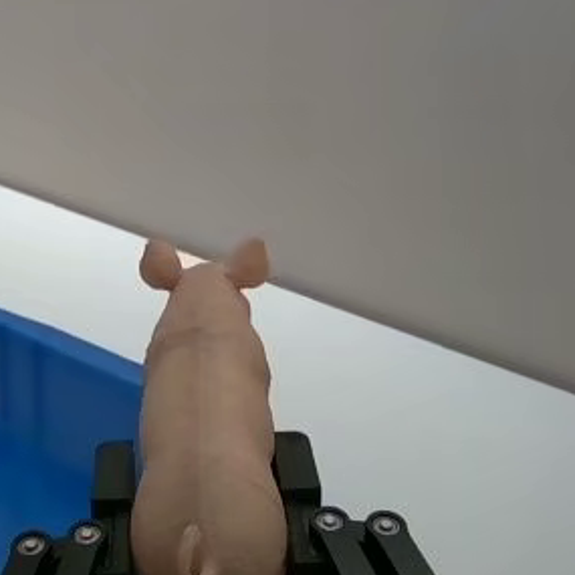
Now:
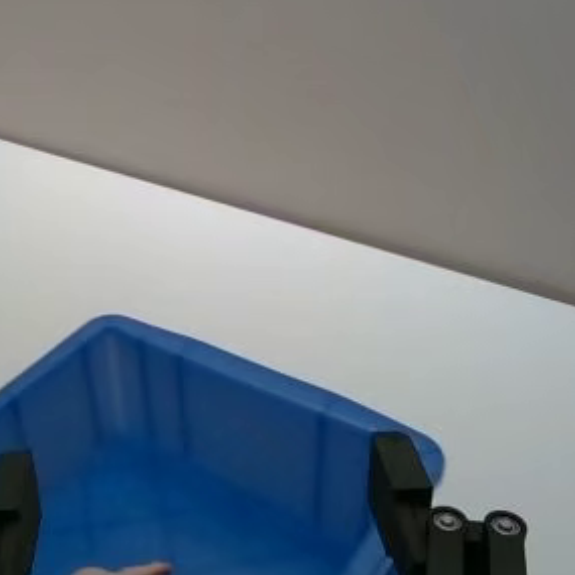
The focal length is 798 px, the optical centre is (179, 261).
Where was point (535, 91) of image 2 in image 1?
[379, 128]
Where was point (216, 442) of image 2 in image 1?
[69, 426]
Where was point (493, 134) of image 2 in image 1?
[342, 164]
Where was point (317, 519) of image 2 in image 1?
hidden
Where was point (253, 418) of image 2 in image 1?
[104, 402]
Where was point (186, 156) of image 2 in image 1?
[62, 166]
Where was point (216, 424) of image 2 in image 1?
[70, 408]
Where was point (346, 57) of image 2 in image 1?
[216, 84]
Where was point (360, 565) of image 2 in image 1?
hidden
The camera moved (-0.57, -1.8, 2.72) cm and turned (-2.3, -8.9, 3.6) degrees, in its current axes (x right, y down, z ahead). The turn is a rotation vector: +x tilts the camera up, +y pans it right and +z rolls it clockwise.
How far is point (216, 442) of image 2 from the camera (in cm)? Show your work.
Match in image 1: (69, 426)
Lens distortion: small
With the camera's turn undone = (69, 426) rotated by (2.3, 8.9, -3.6) degrees = (203, 394)
Disparity in y = 394 - 442 = -48 px
Pixels from centre = 394 - 261 = 133 px
Depth = (focal length * move down - pixels from centre * move ahead) / disparity = (798 * (-1.8) - 133 * 2.72) / (-48) = (-1436.4 - 361.76) / (-48) = -1798.16 / (-48) = 37.5 cm
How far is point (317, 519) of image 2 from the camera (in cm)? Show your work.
Match in image 1: hidden, so can't triangulate
Estimated depth: about 36.2 cm
